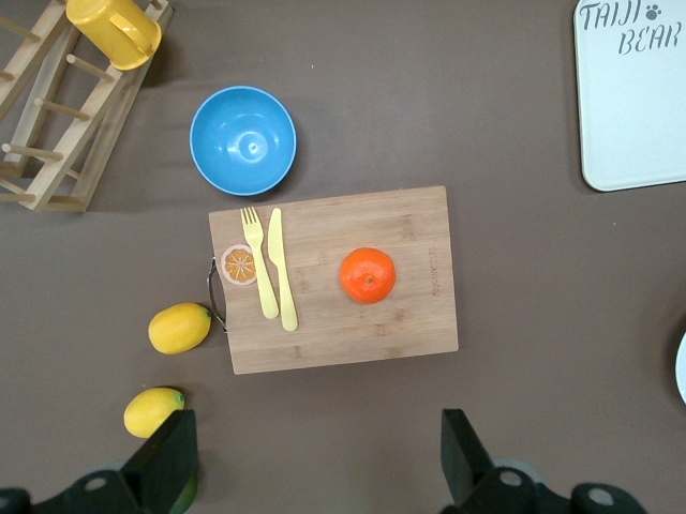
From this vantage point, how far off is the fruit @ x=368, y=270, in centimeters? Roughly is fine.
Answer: approximately 53 centimeters
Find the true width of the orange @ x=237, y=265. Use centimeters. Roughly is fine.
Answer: approximately 5 centimeters
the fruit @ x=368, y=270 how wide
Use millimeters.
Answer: approximately 71 millimeters
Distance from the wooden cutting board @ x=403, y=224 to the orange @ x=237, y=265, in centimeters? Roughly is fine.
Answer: approximately 24 centimeters
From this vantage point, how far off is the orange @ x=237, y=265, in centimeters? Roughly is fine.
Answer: approximately 58 centimeters
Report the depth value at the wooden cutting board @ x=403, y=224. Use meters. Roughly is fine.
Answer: approximately 0.58 meters
